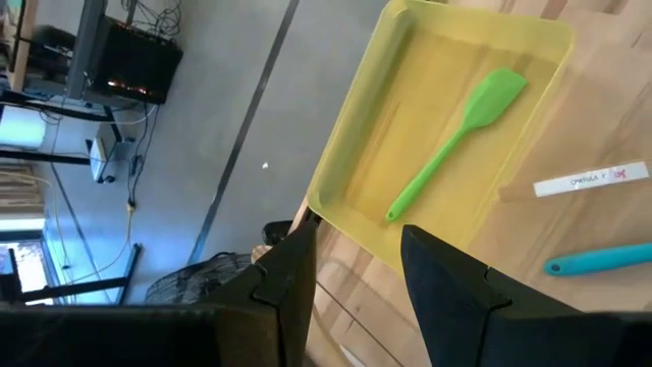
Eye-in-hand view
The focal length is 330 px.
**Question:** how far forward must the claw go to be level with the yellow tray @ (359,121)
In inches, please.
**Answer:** Roughly 12.5 in.

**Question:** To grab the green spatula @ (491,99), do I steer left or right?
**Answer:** I'm going with right.

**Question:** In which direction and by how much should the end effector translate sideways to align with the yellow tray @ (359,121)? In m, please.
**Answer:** About 0.027 m right, I think.

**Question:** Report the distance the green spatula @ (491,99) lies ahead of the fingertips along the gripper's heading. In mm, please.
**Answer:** Roughly 250 mm.

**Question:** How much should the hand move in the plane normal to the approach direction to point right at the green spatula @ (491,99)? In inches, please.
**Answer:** It's 6.2 in right and 1.0 in up.

